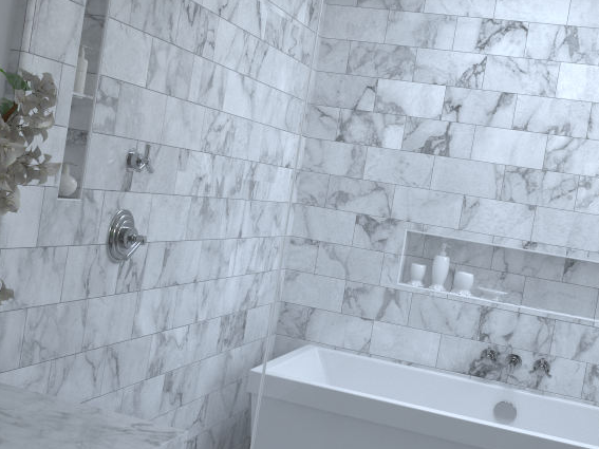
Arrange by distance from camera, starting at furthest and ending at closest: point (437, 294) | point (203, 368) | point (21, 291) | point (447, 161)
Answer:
1. point (447, 161)
2. point (437, 294)
3. point (203, 368)
4. point (21, 291)

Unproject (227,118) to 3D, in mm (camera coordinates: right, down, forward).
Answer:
(-465, -683, 6034)

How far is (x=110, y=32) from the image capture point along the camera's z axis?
5.70m

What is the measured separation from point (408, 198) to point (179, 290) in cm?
180

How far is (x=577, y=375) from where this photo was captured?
224 inches

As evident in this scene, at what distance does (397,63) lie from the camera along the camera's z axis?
6806 mm

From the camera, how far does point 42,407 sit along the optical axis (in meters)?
2.04

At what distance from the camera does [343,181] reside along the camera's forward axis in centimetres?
653

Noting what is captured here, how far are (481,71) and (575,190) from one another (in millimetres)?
1109

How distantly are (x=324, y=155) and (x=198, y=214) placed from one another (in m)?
1.34

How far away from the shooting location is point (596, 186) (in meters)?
6.16

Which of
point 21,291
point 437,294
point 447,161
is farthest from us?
point 447,161

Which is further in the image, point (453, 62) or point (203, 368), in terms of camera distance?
point (453, 62)

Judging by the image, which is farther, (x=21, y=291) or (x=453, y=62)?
(x=453, y=62)

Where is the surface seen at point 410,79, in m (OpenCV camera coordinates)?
(0.79, -1.04, 6.73)

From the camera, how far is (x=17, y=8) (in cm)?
224

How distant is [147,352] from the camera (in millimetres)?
5139

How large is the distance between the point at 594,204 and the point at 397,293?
1385mm

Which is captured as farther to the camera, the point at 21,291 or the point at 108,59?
the point at 108,59

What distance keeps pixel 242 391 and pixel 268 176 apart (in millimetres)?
1440

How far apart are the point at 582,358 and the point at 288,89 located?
266 centimetres

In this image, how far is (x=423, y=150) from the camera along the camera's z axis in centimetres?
648

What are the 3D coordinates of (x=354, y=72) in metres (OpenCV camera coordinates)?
(0.40, -1.11, 6.86)
